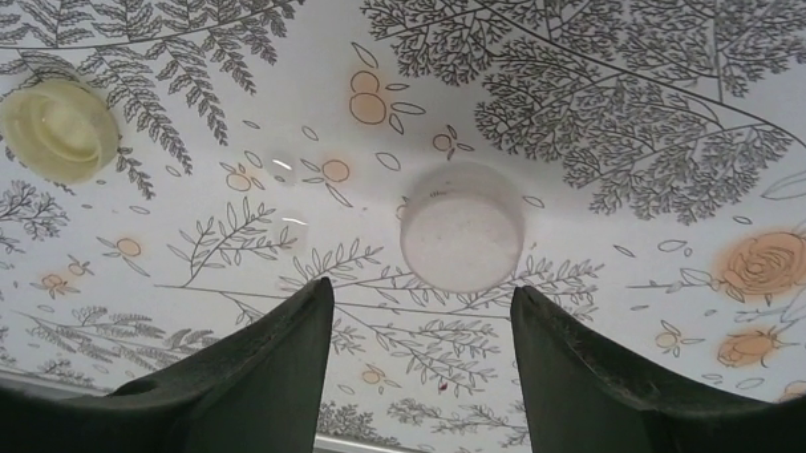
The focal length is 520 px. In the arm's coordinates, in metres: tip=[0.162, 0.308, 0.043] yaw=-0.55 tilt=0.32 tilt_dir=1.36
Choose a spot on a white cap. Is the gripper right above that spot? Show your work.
White cap: at (464, 230)
Where the gripper would land: (430, 247)
Gap right in the image ≈ 0.011 m
Gap up in the image ≈ 0.007 m
Image right, in the arm's axes = (cos(yaw), sin(yaw)) = (cos(-0.55), sin(-0.55)) = (0.853, -0.523)
Image up, in the arm's axes = (-sin(yaw), cos(yaw)) = (0.523, 0.853)
Move = gap right · image right + gap up · image up = 0.011 · (0.853, -0.523) + 0.007 · (0.523, 0.853) = (0.013, 0.000) m
Target = tip + move = (0.162, 0.308) + (0.013, 0.000) = (0.175, 0.308) m
Length of the move = √(0.013² + 0.000²) = 0.013 m
Lined up (within 0.02 m)? 0.013 < 0.02, so yes
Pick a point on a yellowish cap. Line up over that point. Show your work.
Yellowish cap: at (60, 129)
Where the gripper would land: (430, 247)
Gap right in the image ≈ -0.119 m
Gap up in the image ≈ 0.034 m
Image right, in the arm's axes = (cos(yaw), sin(yaw)) = (cos(-0.55), sin(-0.55)) = (0.853, -0.523)
Image up, in the arm's axes = (-sin(yaw), cos(yaw)) = (0.523, 0.853)
Move = gap right · image right + gap up · image up = -0.119 · (0.853, -0.523) + 0.034 · (0.523, 0.853) = (-0.084, 0.091) m
Target = tip + move = (0.162, 0.308) + (-0.084, 0.091) = (0.078, 0.399) m
Length of the move = √((-0.084)² + 0.091²) = 0.124 m
Lined up before moving (within 0.02 m)? 0.124 ≥ 0.02, so no
